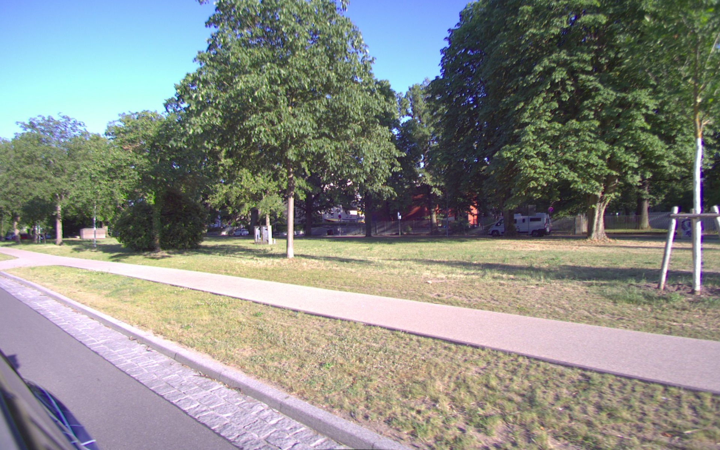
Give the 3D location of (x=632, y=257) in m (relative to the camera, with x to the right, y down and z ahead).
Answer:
(9.25, 1.08, 12.44)

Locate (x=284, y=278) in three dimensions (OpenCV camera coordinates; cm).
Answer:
(-179, 136, 955)

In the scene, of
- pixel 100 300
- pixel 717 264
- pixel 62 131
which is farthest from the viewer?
pixel 62 131

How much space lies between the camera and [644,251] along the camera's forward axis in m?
14.7

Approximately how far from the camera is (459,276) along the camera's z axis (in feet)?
29.0

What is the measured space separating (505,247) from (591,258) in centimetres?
567

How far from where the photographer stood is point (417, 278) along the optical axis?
8.41 m

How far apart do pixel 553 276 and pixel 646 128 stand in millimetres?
11631

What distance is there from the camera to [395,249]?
60.9 feet

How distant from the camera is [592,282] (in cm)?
715

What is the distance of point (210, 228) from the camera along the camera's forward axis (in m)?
22.3

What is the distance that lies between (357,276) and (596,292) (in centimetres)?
481

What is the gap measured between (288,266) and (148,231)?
1217cm

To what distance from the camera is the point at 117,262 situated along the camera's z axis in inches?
658

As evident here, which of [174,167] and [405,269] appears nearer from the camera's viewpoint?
[405,269]

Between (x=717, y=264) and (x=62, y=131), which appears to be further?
(x=62, y=131)

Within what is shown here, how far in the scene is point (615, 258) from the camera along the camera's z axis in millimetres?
12123

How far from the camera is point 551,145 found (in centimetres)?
1693

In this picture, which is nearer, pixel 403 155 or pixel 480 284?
pixel 480 284

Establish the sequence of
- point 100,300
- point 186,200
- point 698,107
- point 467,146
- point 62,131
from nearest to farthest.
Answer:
1. point 698,107
2. point 100,300
3. point 186,200
4. point 467,146
5. point 62,131

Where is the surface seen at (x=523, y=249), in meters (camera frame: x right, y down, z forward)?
(7.72, 1.12, 17.06)

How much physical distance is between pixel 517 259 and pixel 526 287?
6.49m

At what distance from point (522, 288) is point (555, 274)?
8.35 ft
